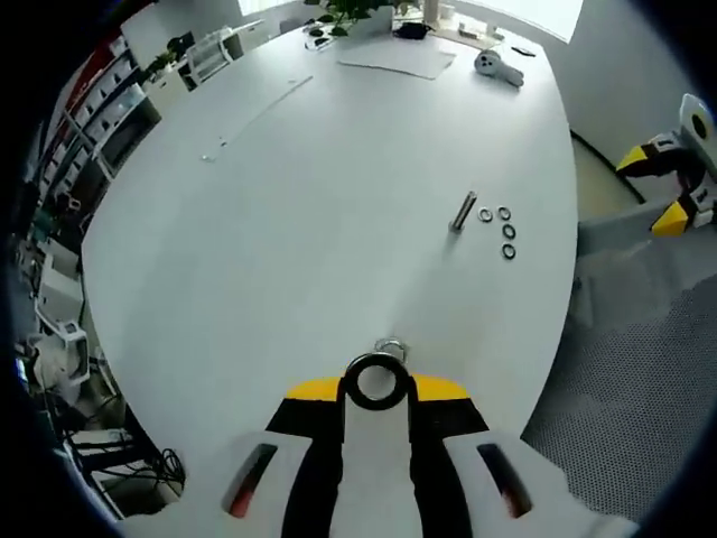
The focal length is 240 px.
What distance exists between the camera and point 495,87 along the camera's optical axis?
37.1 cm

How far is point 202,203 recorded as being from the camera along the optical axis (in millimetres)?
291

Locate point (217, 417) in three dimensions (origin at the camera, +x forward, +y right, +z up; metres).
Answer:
(0.197, -0.182, -0.170)

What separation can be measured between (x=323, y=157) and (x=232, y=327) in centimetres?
25.0

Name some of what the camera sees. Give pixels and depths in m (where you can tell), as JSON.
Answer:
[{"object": "thick metal stud", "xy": [390, 348]}, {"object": "dark steel washer", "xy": [348, 382]}, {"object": "white table", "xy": [280, 224], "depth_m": 0.267}]

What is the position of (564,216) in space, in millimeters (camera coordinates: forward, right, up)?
(256, 283, 83)

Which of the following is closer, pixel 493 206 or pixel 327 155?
pixel 493 206

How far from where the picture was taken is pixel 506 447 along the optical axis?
1.86 inches

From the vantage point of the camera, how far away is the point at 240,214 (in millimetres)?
276

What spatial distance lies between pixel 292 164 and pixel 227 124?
256 mm

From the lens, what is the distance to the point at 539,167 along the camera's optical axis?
0.286 meters

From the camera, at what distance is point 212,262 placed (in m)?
0.257

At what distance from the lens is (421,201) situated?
267mm

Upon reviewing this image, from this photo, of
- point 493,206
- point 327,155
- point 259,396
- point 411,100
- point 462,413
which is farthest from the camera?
point 411,100

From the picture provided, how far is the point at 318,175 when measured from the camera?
0.287 m

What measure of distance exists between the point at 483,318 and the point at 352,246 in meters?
0.159

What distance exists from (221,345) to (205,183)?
269mm

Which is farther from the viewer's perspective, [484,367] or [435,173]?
[435,173]
